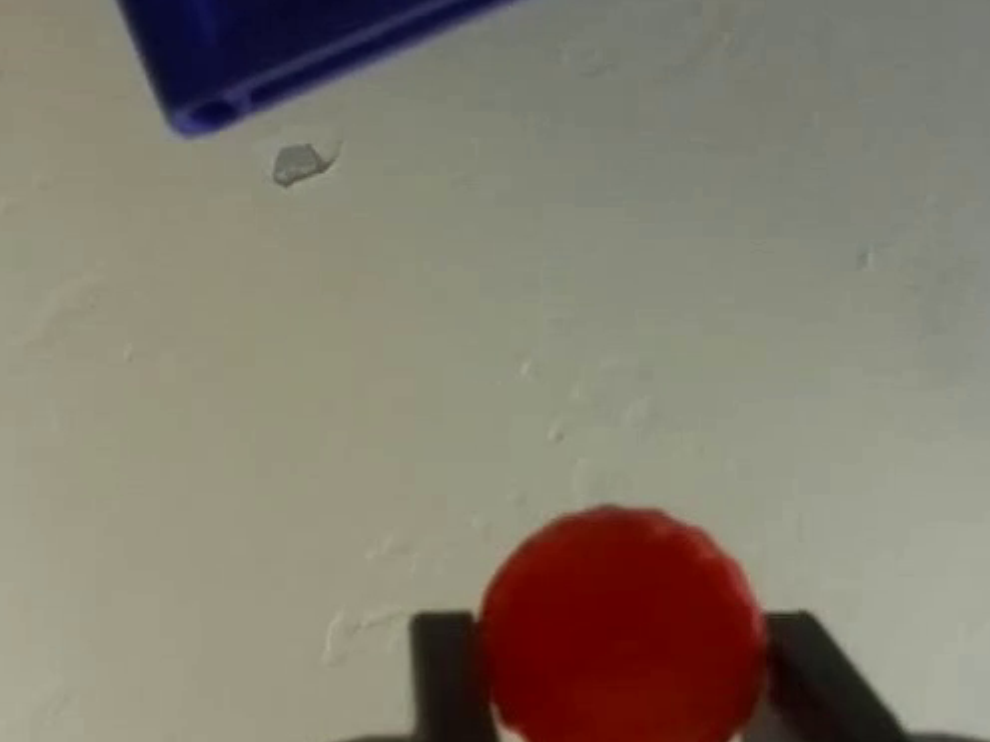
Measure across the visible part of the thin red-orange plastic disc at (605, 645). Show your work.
Real span ≈ 3.0 cm
Endpoints: (480, 645), (763, 645)
Span in the image = 763 - 480 = 283 px
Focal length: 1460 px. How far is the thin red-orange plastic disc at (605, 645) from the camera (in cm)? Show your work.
Depth = focal length · real span / span in the image = 1460 · 3.0 / 283 = 15.5 cm
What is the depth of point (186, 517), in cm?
35.7
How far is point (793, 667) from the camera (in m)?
0.15
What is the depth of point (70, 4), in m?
0.34
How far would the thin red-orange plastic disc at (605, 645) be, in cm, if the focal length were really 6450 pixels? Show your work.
Depth = focal length · real span / span in the image = 6450 · 3.0 / 283 = 68.4 cm
